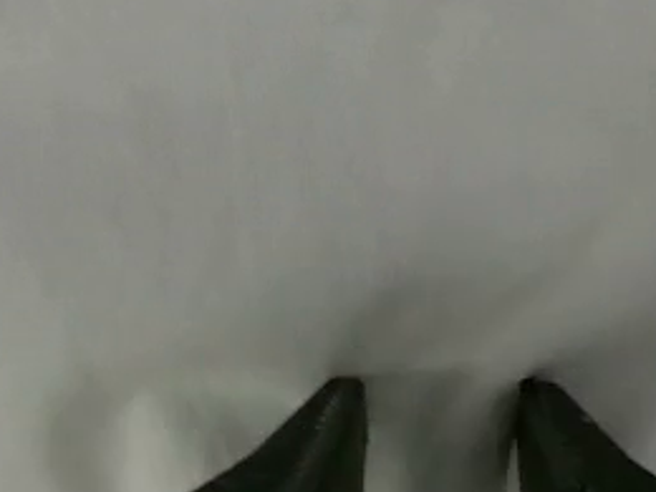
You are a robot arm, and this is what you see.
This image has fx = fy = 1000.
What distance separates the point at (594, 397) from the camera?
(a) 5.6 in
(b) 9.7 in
(a) 5.6 in
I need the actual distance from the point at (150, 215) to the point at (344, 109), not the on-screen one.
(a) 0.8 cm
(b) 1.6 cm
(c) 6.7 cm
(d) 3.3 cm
(d) 3.3 cm
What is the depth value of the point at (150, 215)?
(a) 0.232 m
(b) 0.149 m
(b) 0.149 m
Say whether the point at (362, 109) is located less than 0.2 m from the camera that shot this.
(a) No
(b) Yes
(b) Yes
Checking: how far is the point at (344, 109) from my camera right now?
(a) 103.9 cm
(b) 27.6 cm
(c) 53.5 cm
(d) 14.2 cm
(d) 14.2 cm
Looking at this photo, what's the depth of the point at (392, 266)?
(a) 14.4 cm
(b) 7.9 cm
(a) 14.4 cm
